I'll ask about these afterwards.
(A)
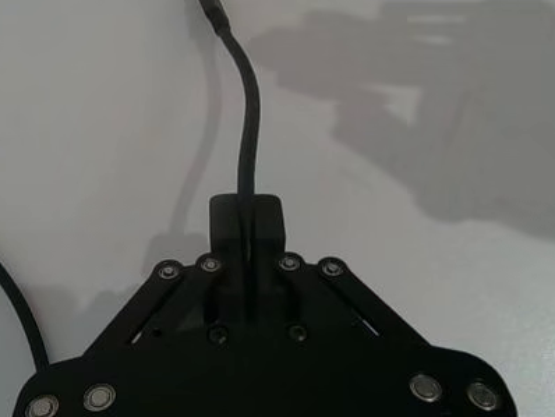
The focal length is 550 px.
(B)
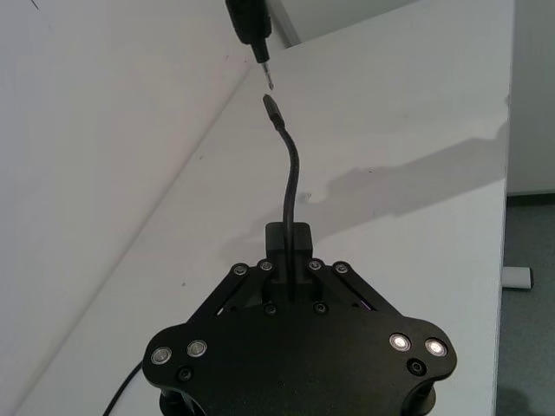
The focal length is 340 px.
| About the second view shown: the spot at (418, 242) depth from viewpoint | 324 mm |
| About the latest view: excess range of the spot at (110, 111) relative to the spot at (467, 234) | 234 mm |
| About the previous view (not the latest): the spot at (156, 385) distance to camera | 98 mm |
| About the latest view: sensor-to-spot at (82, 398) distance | 335 mm |
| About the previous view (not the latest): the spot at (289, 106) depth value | 219 mm |
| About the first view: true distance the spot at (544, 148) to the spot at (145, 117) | 159 mm |
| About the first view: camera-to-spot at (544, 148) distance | 225 mm |
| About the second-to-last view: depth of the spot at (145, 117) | 214 mm |
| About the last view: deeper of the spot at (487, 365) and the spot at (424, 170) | the spot at (424, 170) |
